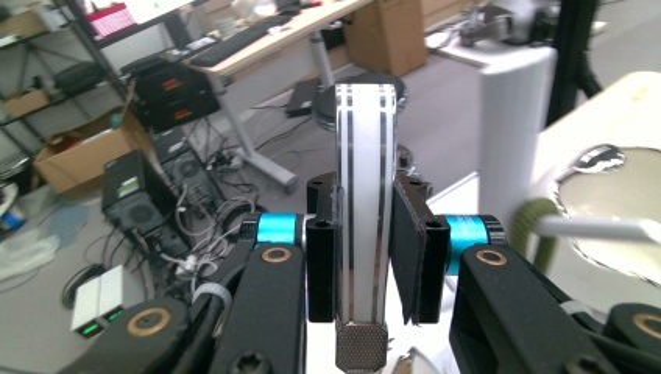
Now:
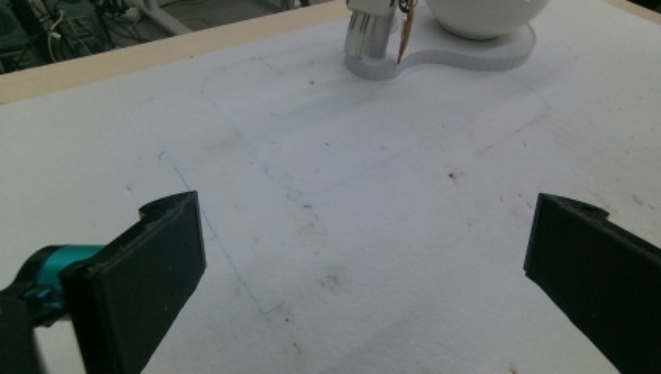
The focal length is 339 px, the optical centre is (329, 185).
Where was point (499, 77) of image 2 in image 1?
out of view
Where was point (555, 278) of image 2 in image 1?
on the gripper
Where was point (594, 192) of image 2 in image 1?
out of view
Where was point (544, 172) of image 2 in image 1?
out of view
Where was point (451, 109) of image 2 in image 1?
out of view
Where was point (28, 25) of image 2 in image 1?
[163, 207]
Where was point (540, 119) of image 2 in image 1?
out of view
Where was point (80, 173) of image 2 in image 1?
out of view
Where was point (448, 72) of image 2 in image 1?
out of view
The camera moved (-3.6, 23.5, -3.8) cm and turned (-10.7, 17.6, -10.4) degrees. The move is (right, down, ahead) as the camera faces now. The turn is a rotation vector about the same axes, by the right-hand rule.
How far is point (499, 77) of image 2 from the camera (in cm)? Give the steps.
Match in image 1: out of view, so can't triangulate
Depth by eye ≈ 35.6 cm
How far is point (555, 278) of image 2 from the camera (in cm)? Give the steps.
Match in image 1: it moves with the camera, so can't triangulate
Depth by eye ≈ 8.4 cm
